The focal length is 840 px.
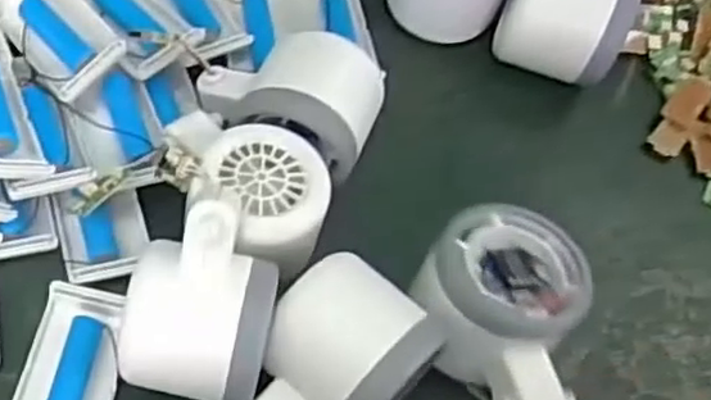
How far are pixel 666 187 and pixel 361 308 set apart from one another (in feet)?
0.643

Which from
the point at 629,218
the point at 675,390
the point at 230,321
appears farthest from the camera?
the point at 629,218

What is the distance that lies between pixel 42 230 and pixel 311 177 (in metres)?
0.122

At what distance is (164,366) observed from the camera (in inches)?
12.01

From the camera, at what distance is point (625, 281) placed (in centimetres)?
41.2

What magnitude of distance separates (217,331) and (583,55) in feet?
0.789

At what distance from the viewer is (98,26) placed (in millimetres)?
377

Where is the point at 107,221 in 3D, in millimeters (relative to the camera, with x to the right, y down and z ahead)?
(-110, 9, 361)

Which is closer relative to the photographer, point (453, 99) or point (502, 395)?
point (502, 395)

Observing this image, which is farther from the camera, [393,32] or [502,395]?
[393,32]

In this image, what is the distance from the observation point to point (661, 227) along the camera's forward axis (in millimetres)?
440

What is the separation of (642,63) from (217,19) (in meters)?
0.229

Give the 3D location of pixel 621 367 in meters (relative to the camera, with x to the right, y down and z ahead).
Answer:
(0.112, 0.073, 0.392)

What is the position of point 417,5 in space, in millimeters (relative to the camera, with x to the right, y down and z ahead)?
(30, -102, 462)

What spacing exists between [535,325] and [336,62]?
0.488 feet

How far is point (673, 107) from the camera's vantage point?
18.83 inches

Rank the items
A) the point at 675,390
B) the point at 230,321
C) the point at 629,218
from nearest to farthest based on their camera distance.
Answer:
1. the point at 230,321
2. the point at 675,390
3. the point at 629,218

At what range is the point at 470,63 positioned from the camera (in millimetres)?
470

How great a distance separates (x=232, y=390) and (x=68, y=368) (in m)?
0.072

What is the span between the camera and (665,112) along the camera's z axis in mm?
475

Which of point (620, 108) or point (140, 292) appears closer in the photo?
point (140, 292)

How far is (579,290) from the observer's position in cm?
34.5

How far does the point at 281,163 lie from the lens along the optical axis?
351 millimetres
